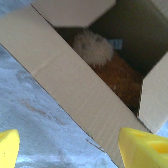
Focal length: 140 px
Q: How far am I from the plush toy located at (117, 77), measured at the fingertips? In m, please.
A: 0.192 meters.
